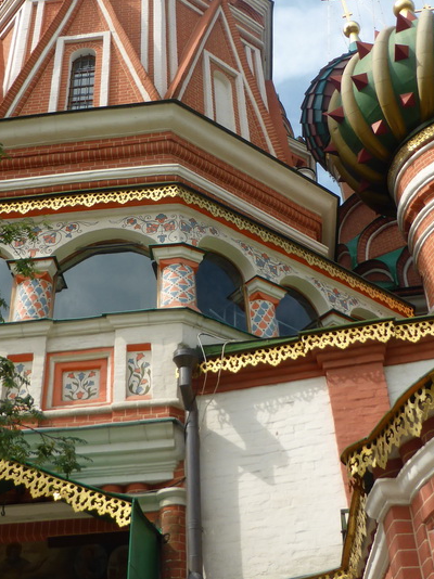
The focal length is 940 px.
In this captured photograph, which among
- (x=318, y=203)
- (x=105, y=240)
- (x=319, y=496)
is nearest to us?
(x=319, y=496)

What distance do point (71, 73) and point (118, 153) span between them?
2739mm

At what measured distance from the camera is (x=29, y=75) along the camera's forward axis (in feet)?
40.9

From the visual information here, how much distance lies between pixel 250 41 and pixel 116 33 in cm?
327

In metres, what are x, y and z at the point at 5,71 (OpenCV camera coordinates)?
(-3.03, -3.14, 13.36)

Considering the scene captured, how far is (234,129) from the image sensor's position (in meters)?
13.0

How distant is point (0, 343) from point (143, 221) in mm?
2000

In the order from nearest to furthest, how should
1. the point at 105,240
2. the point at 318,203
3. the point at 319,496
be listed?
the point at 319,496
the point at 105,240
the point at 318,203

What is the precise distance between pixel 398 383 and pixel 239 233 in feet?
9.01

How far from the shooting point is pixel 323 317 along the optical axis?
1005cm

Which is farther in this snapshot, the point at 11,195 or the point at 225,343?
the point at 11,195

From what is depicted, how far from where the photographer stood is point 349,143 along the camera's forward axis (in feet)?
43.6

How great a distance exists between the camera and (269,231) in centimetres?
1013

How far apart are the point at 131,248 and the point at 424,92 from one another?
4975 mm

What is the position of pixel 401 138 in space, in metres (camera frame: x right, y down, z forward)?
(2.50, -2.05, 12.68)

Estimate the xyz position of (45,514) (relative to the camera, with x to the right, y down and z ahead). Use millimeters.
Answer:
(-1352, 1765, 7454)

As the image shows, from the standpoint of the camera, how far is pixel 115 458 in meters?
7.65

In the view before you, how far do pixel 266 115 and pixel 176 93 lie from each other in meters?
2.15

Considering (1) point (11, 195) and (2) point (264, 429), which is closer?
(2) point (264, 429)

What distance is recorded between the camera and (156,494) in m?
7.43

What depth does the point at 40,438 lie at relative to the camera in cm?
757

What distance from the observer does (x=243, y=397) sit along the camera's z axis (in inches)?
314
